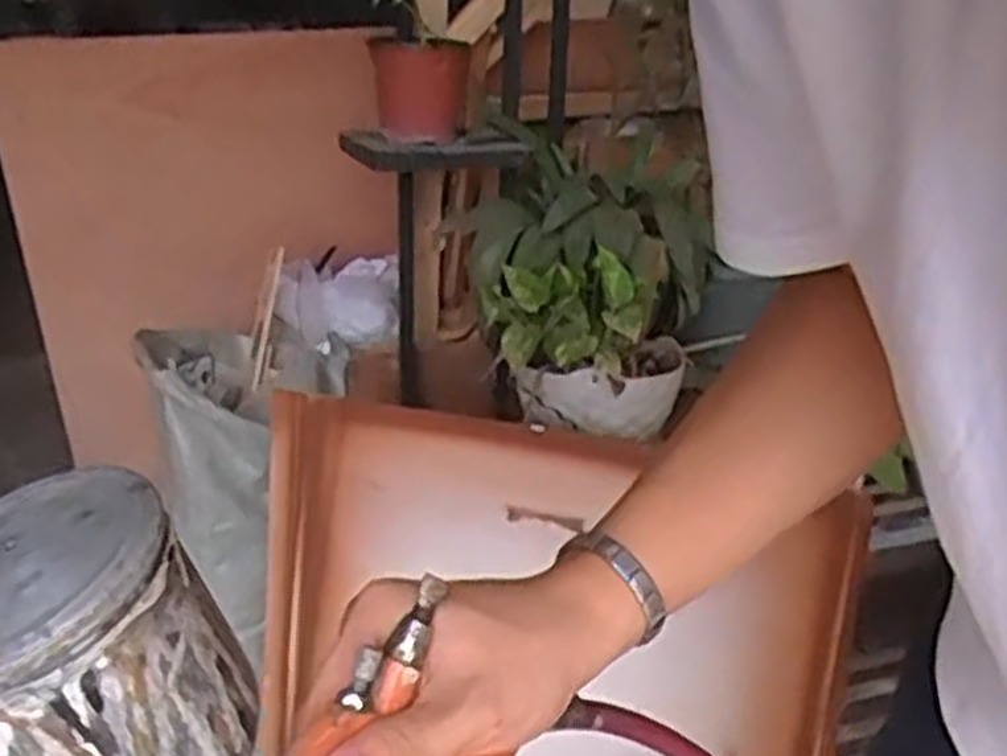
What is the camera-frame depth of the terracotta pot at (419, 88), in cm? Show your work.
Edges: (419, 42), (419, 140)
True size parallel to the image plane ~ 12.6 cm
Size in the image = 140 - 42 = 98 px
Focal length ~ 1040 px
Distance from the camera = focal length * true size / size in the image = 1040 * 12.6 / 98 = 133.7 cm
